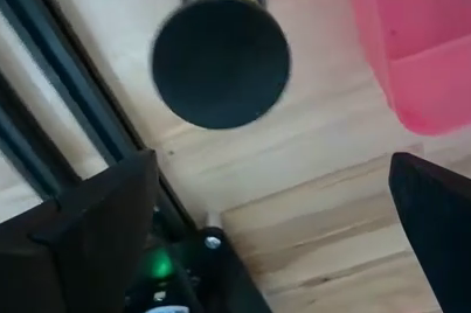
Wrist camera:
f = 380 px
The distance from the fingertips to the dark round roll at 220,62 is 1.6 inches.
